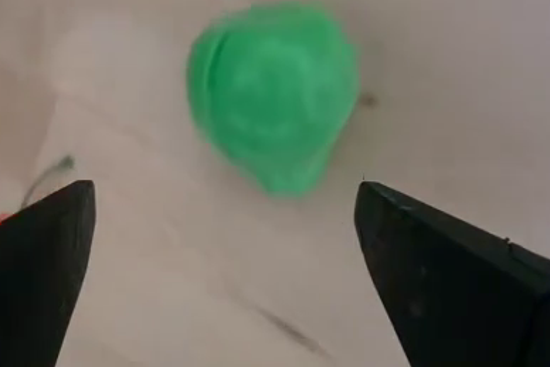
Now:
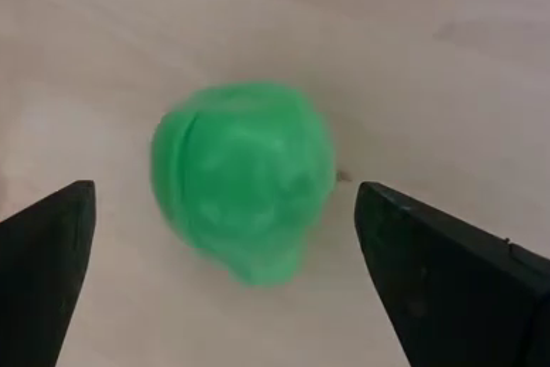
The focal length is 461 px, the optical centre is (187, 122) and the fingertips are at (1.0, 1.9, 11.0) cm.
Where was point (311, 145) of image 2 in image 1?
[337, 67]
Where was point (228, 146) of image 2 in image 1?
[258, 65]
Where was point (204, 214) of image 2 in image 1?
[232, 124]
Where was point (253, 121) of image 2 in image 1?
[281, 42]
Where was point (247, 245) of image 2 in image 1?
[270, 156]
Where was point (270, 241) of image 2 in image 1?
[291, 153]
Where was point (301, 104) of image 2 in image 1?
[329, 27]
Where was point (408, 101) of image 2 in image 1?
[438, 29]
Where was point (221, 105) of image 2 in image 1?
[252, 27]
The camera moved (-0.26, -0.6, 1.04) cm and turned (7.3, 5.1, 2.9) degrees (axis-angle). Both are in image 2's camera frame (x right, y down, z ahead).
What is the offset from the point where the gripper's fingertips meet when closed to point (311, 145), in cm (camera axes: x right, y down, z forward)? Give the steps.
Same point in image 1: (337, 67)
Lens distortion: small
Without the rotation = (337, 67) rotated by (-7.3, -5.1, -2.9) degrees = (290, 120)
Parallax in y = 120 - 145 = -25 px
Pixels from centre = 120 - 122 = -2 px
Depth = (focal length * move down - pixels from centre * move ahead) / parallax = (461 * (-0.6) - (-2) * 1.04) / (-25) = (-276.6 - (-2.08)) / (-25) = -274.52 / (-25) = 11.0 cm
Right of the camera = (x - centre x) * depth / focal length = (311 - 187) * 11.0 / 461 = 3.0 cm
Down from the camera = (y - centre y) * depth / focal length = (145 - 122) * 11.0 / 461 = 0.5 cm
Offset = (right, down, depth) - fingertips = (3.0, 0.5, 11.0) - (1.0, 1.9, 11.0) = (2.0, -1.4, 0.0) cm
Between the fingers? maybe
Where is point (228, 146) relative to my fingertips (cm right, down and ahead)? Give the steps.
Same point in image 1: (258, 65)
Lens distortion: small
Without the rotation = (258, 65) rotated by (-7.3, -5.1, -2.9) degrees = (215, 122)
Parallax in y = 122 - 146 = -24 px
Pixels from centre = 122 - 122 = 0 px
Depth = (focal length * move down - pixels from centre * move ahead) / parallax = (461 * (-0.6) - 0 * 1.04) / (-24) = (-276.6 - 0) / (-24) = -276.6 / (-24) = 11.5 cm
Right of the camera = (x - centre x) * depth / focal length = (228 - 187) * 11.5 / 461 = 1.0 cm
Down from the camera = (y - centre y) * depth / focal length = (146 - 122) * 11.5 / 461 = 0.6 cm
Offset = (right, down, depth) - fingertips = (1.0, 0.6, 11.5) - (1.0, 1.9, 11.0) = (0.0, -1.3, 0.5) cm
Between the fingers? maybe
